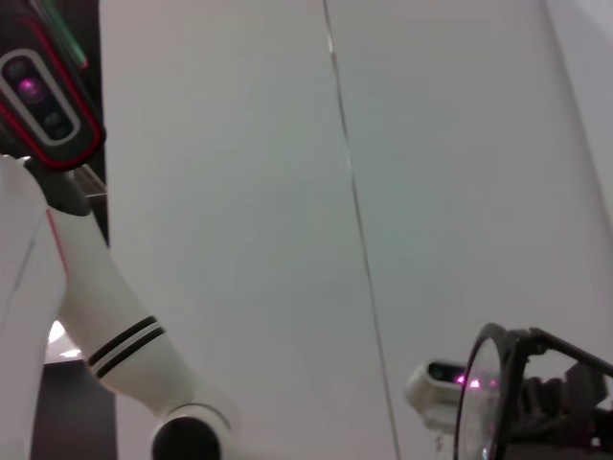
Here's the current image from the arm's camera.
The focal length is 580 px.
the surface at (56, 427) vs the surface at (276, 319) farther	the surface at (56, 427)
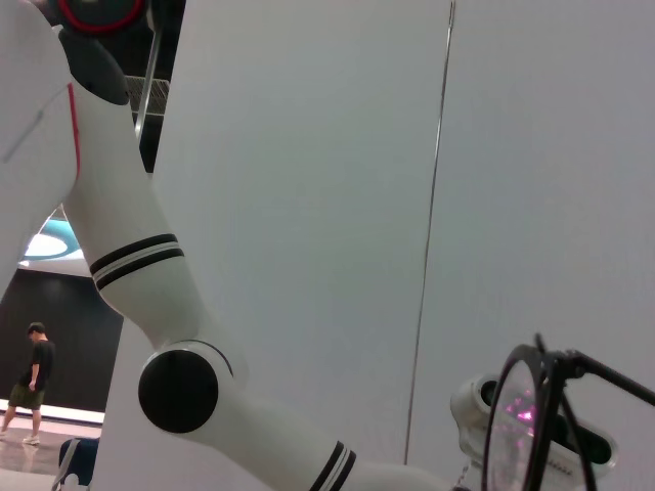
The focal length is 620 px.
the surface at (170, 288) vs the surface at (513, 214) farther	the surface at (513, 214)
